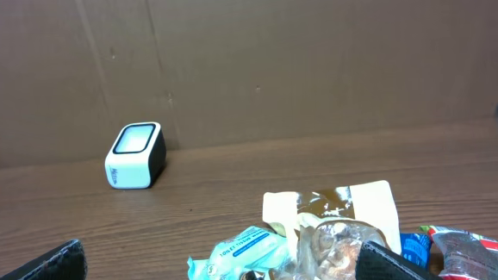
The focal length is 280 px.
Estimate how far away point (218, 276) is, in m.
0.263
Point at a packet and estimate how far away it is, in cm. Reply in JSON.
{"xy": [253, 250], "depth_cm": 29.0}
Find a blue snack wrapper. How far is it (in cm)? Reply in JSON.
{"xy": [416, 243], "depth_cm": 26.7}
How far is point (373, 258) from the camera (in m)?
0.085
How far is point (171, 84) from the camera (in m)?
0.604
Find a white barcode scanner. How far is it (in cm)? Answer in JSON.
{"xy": [134, 158], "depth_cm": 50.1}
